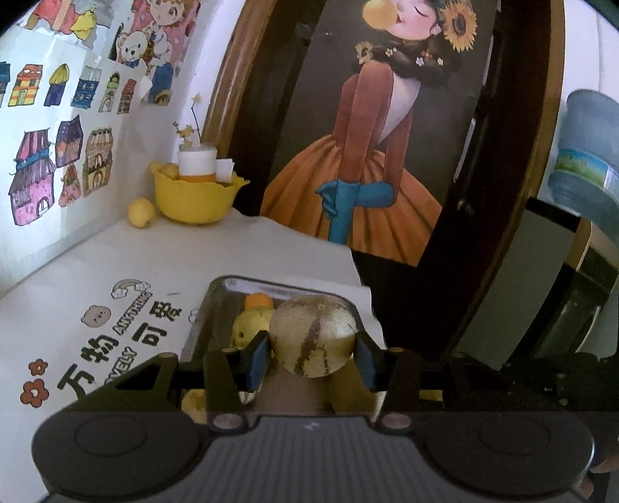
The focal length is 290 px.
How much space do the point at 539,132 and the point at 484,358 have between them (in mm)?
717

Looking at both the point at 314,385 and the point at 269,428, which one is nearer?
the point at 269,428

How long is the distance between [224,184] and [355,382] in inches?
20.68

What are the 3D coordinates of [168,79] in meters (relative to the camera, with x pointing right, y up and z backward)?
(-0.295, 0.388, -0.440)

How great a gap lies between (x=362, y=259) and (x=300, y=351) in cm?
87.9

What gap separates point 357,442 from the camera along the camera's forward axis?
1.97 inches

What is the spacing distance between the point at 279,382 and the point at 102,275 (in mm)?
272

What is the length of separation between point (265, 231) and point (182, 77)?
0.419m

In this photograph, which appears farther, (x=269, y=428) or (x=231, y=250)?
(x=231, y=250)

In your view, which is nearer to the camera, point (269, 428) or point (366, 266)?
point (269, 428)

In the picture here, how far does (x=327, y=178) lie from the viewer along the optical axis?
876 millimetres

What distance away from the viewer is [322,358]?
139 millimetres

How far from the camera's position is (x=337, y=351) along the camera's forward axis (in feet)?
0.464

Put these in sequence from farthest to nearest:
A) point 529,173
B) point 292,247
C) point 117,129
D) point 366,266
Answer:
point 366,266 > point 529,173 > point 292,247 > point 117,129

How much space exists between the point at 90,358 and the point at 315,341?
222mm

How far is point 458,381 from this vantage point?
0.076 meters

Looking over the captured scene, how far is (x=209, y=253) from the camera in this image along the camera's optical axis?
46.4 centimetres

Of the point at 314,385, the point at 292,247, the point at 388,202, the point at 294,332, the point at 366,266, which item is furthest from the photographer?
the point at 366,266

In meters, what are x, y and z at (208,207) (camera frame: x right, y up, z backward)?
(-0.199, 0.116, -0.522)

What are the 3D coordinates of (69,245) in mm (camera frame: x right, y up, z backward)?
(-363, 34, -316)

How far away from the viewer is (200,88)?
0.557 m

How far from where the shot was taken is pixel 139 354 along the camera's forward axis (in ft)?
0.758

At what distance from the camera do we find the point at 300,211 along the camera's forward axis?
921mm
